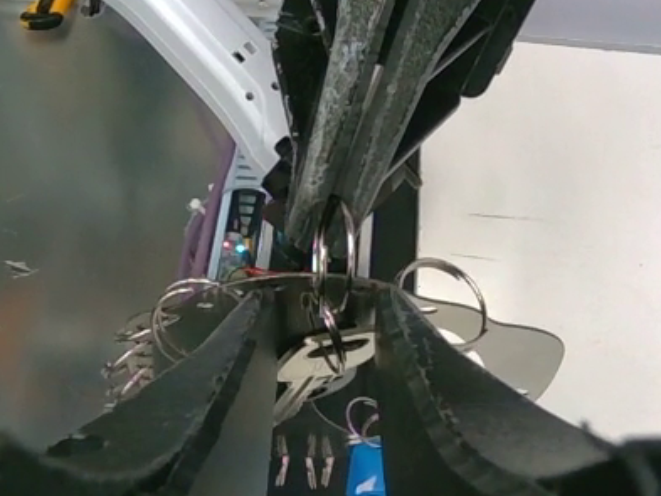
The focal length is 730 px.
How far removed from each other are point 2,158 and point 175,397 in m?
0.605

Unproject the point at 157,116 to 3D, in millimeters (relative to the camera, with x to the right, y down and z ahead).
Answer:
(-156, -119, 651)

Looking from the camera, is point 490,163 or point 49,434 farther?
point 490,163

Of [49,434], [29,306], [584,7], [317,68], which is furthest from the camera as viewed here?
[584,7]

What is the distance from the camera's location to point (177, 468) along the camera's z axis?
6.6cm

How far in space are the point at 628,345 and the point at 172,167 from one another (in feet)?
1.306

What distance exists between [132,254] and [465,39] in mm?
458

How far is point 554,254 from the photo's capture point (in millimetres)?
593

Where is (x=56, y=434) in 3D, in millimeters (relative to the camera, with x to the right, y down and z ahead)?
(-192, 131, 514)

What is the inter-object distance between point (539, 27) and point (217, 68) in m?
0.428

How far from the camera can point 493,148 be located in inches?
25.39

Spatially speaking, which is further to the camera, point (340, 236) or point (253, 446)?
point (340, 236)

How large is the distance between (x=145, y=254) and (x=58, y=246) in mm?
72

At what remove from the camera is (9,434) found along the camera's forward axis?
0.513m

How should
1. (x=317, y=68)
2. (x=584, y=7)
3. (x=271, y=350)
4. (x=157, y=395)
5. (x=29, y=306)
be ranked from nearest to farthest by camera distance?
(x=157, y=395), (x=271, y=350), (x=317, y=68), (x=29, y=306), (x=584, y=7)

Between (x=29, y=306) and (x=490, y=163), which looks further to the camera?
(x=490, y=163)

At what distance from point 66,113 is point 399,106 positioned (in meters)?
0.575

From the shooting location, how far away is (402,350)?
109mm

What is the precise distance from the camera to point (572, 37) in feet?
2.481

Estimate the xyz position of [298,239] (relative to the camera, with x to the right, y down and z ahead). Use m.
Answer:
(-0.006, -0.002, 0.149)

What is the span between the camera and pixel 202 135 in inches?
25.33

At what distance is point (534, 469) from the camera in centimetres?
3.9

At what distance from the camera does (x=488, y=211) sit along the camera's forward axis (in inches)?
24.13
